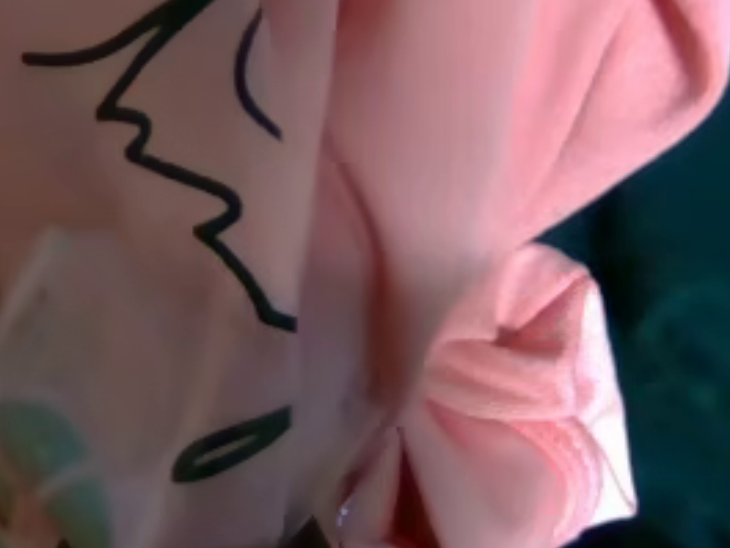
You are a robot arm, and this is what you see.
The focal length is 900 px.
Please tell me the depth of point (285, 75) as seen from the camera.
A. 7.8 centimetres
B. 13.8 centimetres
A
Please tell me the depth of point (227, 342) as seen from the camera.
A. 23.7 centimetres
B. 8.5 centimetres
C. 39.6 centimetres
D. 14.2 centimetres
B
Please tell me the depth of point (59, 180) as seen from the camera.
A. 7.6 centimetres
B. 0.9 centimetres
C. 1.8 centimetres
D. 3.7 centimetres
A
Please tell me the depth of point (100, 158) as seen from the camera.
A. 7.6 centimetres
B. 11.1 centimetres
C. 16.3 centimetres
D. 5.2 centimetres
A
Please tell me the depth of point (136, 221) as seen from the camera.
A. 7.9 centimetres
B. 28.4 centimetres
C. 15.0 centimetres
A
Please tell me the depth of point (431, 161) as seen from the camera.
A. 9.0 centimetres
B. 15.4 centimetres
A
